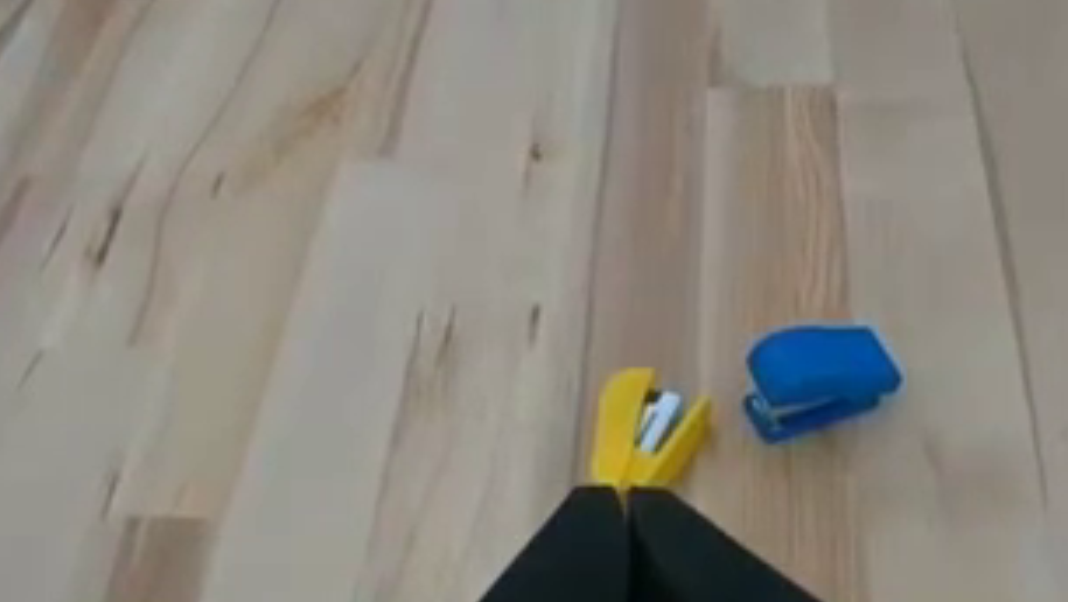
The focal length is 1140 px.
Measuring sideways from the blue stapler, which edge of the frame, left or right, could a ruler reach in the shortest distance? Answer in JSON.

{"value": "right"}

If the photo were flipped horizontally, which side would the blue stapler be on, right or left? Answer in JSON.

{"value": "left"}

